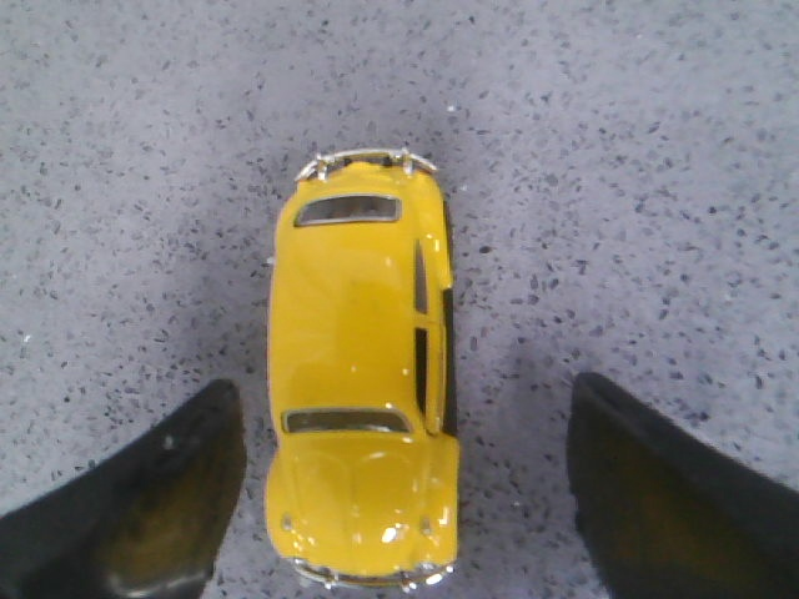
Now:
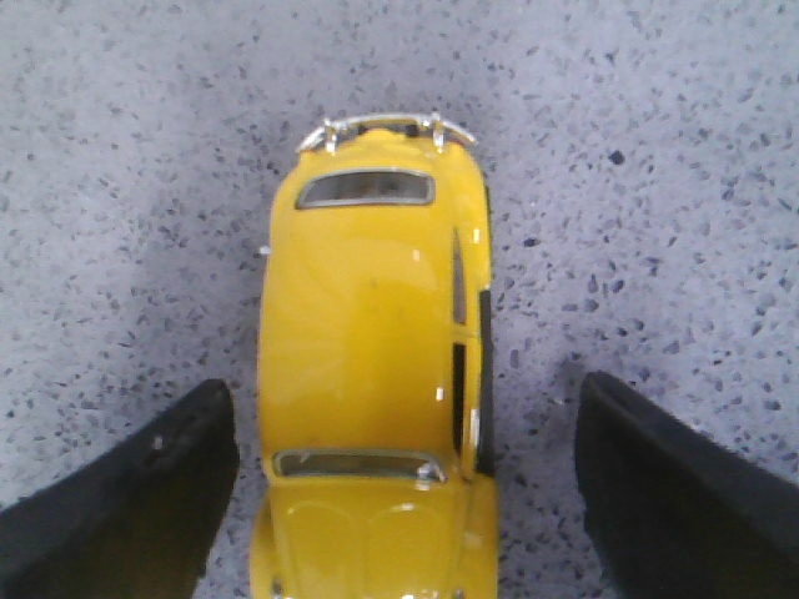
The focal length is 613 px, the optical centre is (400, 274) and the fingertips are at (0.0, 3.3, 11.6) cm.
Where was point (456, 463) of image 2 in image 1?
[421, 421]
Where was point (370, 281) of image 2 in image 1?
[351, 282]
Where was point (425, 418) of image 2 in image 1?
[395, 386]
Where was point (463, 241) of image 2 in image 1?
[426, 249]
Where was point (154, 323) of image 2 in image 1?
[182, 322]
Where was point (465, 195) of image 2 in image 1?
[427, 213]
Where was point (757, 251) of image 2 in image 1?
[663, 253]
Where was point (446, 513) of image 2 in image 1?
[413, 458]
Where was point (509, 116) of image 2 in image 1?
[466, 148]
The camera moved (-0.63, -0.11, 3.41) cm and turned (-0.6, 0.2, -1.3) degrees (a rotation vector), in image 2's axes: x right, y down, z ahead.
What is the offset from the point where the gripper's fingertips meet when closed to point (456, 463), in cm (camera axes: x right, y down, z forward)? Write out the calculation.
Match in image 1: (421, 421)
Lens distortion: small
Without the rotation = (421, 421) rotated by (0.6, -0.2, 1.3) degrees = (416, 415)
Parallax in y = 415 - 463 = -48 px
Pixels from centre = 415 - 274 = 141 px
Depth = (focal length * move down - pixels from centre * move ahead) / parallax = (613 * (-0.11) - 141 * 3.41) / (-48) = (-67.43 - 480.81) / (-48) = -548.24 / (-48) = 11.4 cm
Right of the camera = (x - centre x) * depth / focal length = (456 - 400) * 11.4 / 613 = 1.0 cm
Down from the camera = (y - centre y) * depth / focal length = (463 - 274) * 11.4 / 613 = 3.5 cm
From the fingertips = (right, down, depth) - fingertips = (1.0, 3.5, 11.4) - (0.0, 3.3, 11.6) = (1.0, 0.2, -0.2) cm
Would closing now pinch that exact spot? yes
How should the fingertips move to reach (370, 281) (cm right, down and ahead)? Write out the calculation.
Match in image 1: (351, 282)
Lens distortion: small
Without the rotation = (351, 282) rotated by (0.6, -0.2, 1.3) degrees = (349, 274)
Parallax in x = 349 - 370 = -21 px
Pixels from centre = 349 - 400 = -51 px
Depth = (focal length * move right - pixels from centre * move ahead) / parallax = (613 * (-0.63) - (-51) * 3.41) / (-21) = (-386.19 - (-173.91)) / (-21) = -212.28 / (-21) = 10.1 cm
Right of the camera = (x - centre x) * depth / focal length = (370 - 400) * 10.1 / 613 = -0.5 cm
Down from the camera = (y - centre y) * depth / focal length = (281 - 274) * 10.1 / 613 = 0.1 cm
From the fingertips = (right, down, depth) - fingertips = (-0.5, 0.1, 10.1) - (0.0, 3.3, 11.6) = (-0.5, -3.2, -1.5) cm
Would closing now pinch that exact spot? no
